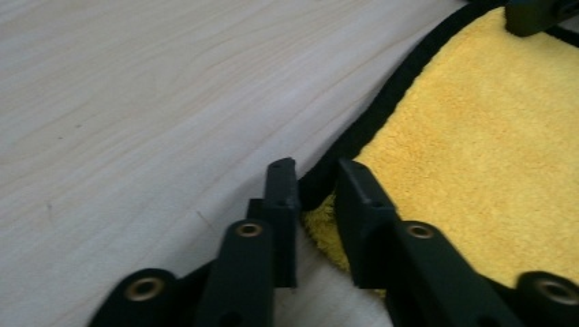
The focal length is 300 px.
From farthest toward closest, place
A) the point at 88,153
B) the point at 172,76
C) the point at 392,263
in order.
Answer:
the point at 172,76 > the point at 88,153 > the point at 392,263

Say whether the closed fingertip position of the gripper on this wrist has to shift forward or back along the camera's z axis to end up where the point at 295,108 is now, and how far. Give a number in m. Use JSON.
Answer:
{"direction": "forward", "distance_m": 0.023}

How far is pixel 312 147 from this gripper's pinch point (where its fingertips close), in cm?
2.0

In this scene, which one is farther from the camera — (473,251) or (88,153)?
(88,153)

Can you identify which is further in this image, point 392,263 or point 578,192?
point 578,192

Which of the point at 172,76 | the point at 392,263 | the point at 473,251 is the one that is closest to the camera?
the point at 392,263

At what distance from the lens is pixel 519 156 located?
0.395ft

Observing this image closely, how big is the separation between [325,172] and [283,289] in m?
0.043

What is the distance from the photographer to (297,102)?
0.138 m

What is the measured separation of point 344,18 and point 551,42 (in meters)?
0.117

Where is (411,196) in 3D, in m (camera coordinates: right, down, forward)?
(0.042, 0.011, 0.101)

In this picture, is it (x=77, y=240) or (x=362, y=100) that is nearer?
(x=77, y=240)

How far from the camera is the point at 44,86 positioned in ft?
0.419

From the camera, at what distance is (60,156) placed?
4.51 inches

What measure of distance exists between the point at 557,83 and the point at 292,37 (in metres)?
0.136

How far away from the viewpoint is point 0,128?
117mm

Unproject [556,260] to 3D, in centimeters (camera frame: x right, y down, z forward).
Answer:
(8.7, 3.2, 9.6)

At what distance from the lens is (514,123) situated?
0.129 meters

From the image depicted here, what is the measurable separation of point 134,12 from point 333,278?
16.1 centimetres

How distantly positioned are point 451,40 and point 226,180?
132 millimetres

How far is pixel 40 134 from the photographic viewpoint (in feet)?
0.386

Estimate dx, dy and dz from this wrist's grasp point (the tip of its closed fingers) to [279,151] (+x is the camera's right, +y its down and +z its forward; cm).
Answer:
(-1.4, -1.2, 1.2)

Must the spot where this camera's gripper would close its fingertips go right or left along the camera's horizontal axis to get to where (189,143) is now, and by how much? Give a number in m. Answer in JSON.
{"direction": "left", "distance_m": 0.051}

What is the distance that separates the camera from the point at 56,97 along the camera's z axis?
0.413ft

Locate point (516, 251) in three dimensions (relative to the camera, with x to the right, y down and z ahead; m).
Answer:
(0.073, 0.028, 0.094)

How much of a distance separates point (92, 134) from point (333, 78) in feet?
0.361

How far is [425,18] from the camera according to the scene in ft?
0.574
